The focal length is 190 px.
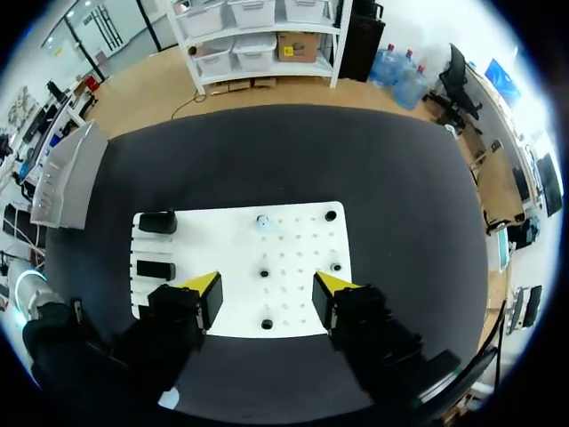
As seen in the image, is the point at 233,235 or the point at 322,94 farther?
the point at 322,94

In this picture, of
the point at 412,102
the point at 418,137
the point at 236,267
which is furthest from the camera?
the point at 412,102

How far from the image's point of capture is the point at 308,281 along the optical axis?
0.195 meters

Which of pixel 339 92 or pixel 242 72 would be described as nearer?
pixel 242 72

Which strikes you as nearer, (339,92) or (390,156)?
(390,156)

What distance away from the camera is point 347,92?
1314 mm

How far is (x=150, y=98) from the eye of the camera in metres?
1.478

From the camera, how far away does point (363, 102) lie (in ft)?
4.179

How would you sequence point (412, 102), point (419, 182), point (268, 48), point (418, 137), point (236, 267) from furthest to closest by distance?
point (412, 102), point (268, 48), point (418, 137), point (419, 182), point (236, 267)

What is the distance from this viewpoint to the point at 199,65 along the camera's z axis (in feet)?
3.577

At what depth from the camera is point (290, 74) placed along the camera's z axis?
122.6 cm

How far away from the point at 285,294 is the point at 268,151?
0.611 ft

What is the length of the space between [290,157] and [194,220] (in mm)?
151

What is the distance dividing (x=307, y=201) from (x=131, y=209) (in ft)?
0.897

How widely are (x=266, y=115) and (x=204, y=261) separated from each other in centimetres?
23.8

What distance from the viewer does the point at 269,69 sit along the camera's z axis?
3.934 ft

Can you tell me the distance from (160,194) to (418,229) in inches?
14.99

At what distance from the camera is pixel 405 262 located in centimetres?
19.6

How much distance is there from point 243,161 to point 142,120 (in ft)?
6.081

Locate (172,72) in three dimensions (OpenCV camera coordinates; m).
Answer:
(-1.247, -1.662, 1.610)

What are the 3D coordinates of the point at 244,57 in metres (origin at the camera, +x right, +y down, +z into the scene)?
(-0.212, -1.114, 1.054)

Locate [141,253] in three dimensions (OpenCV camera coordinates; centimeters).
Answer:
(-18.5, 6.4, 21.2)

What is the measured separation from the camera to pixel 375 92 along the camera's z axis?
1.316m
